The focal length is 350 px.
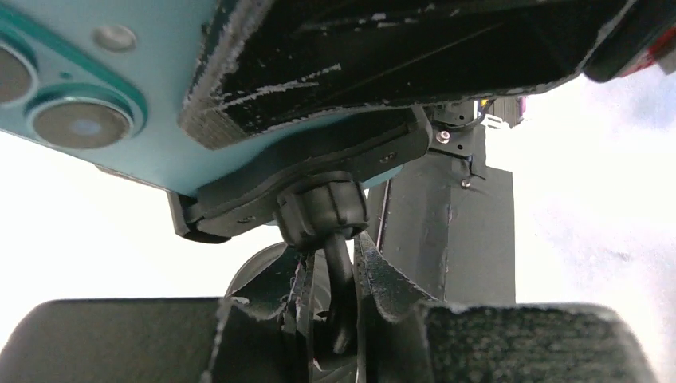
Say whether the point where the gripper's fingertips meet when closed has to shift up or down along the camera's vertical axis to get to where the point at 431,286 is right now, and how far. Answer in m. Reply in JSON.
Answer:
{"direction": "down", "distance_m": 0.062}

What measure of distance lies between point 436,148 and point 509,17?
0.979ft

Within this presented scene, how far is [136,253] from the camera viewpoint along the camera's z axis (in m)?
0.279

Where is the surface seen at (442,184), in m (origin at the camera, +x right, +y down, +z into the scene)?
(0.099, -0.010, 0.345)

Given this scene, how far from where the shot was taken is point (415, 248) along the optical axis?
0.315 m

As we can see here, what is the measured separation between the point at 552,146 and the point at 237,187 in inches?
15.53

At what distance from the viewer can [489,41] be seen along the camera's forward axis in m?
0.067

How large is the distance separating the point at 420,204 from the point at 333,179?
0.245 meters

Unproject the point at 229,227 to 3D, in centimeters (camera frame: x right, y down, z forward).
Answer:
(-3.7, 1.1, 11.4)

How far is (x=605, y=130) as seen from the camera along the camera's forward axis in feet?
1.344

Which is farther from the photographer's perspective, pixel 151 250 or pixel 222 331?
pixel 151 250

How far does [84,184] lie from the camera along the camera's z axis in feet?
0.970

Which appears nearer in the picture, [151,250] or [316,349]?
[316,349]

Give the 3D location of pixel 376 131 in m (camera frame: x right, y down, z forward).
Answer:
(0.009, -0.017, 0.095)

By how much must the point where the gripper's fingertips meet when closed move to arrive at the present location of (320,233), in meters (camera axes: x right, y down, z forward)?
(-0.005, -0.007, -0.050)

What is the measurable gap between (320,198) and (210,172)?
3.3 cm

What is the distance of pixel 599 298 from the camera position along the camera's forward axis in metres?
0.322

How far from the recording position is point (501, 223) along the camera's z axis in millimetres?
337

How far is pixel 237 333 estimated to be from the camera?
39mm

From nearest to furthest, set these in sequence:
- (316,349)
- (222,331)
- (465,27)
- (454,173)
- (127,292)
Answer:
(222,331) < (465,27) < (316,349) < (127,292) < (454,173)

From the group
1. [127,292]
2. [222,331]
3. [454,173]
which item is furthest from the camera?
[454,173]

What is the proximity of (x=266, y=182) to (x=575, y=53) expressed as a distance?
3.06 inches

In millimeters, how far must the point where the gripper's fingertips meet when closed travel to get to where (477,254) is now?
216

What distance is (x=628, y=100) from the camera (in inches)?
17.23

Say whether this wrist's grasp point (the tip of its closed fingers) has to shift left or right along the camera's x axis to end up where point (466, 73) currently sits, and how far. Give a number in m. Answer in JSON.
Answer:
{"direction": "right", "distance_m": 0.027}

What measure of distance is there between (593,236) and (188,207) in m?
0.387
